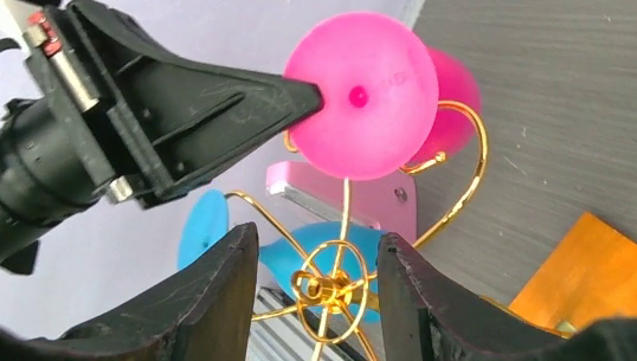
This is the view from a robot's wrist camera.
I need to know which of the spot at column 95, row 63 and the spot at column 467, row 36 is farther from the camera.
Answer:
Between the spot at column 467, row 36 and the spot at column 95, row 63, the one that lies farther from the camera is the spot at column 467, row 36.
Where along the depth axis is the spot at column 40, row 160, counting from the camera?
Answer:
Relative to the camera, the spot at column 40, row 160 sits at a depth of 9.6 in.
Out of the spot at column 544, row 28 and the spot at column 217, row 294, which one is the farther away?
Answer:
Comparing the spot at column 544, row 28 with the spot at column 217, row 294, the object at greater depth is the spot at column 544, row 28.
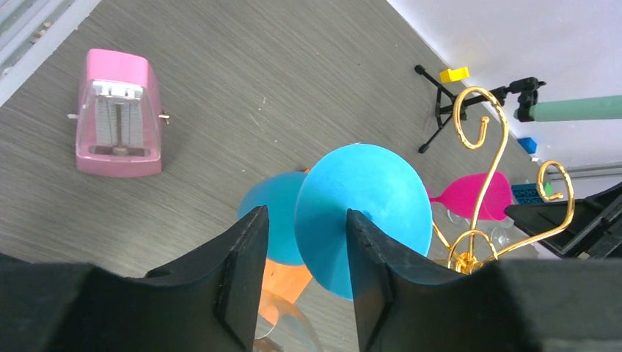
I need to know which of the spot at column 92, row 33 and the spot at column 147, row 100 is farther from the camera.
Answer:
Between the spot at column 147, row 100 and the spot at column 92, row 33, the one that lies farther from the camera is the spot at column 92, row 33.
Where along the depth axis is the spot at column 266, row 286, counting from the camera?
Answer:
Relative to the camera, the spot at column 266, row 286 sits at a depth of 17.8 in.
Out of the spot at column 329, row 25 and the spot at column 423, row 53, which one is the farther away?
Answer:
Comparing the spot at column 329, row 25 with the spot at column 423, row 53, the object at greater depth is the spot at column 423, row 53.
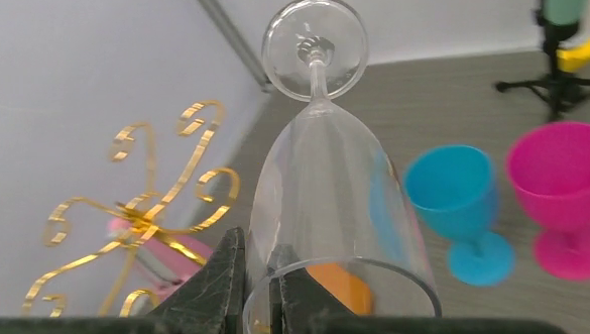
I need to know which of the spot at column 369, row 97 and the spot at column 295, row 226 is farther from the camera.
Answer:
Between the spot at column 295, row 226 and the spot at column 369, row 97, the one that lies farther from the camera is the spot at column 369, row 97.
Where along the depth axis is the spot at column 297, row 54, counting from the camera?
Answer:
Relative to the camera, the spot at column 297, row 54 sits at a depth of 11.5 in.
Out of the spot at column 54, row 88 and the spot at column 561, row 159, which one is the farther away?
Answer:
Comparing the spot at column 54, row 88 with the spot at column 561, row 159, the object at greater depth is the spot at column 54, row 88.
